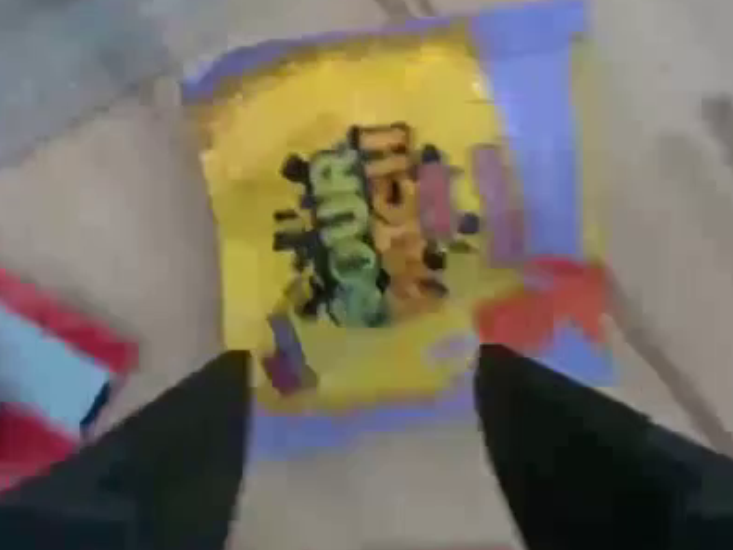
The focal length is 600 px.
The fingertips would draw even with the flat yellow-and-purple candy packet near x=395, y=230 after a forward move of 0.9 inches.
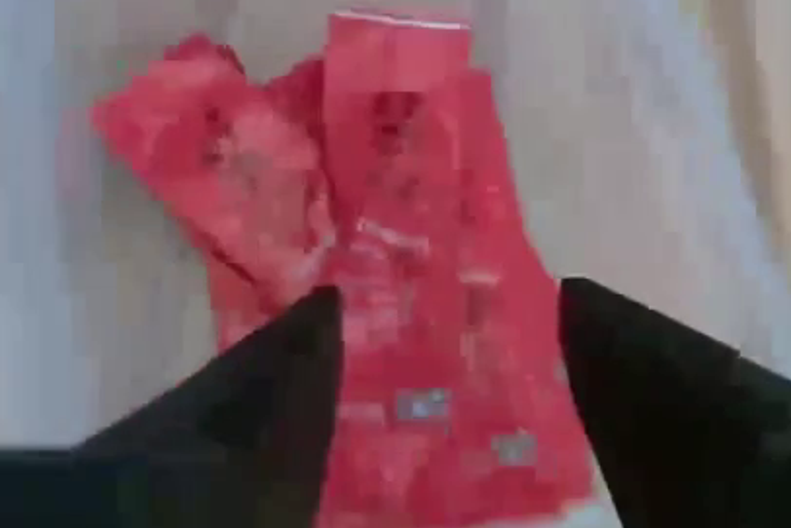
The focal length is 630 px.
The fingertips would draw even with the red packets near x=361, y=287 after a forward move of 2.7 inches.
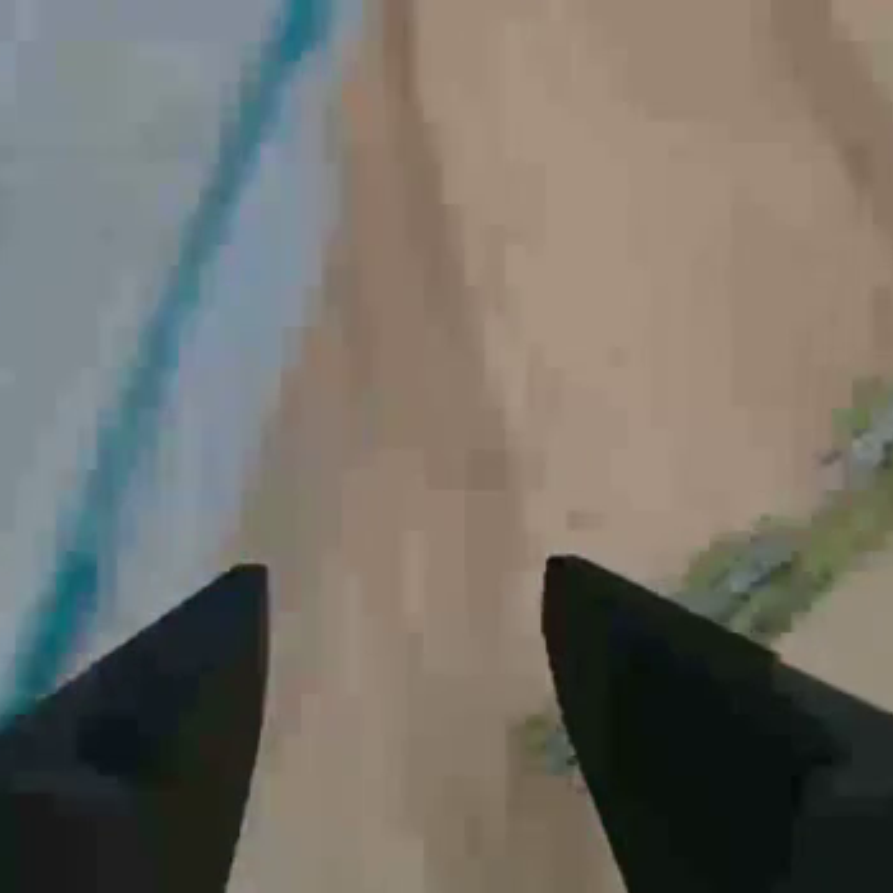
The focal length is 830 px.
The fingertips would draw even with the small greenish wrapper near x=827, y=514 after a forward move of 2.2 inches.
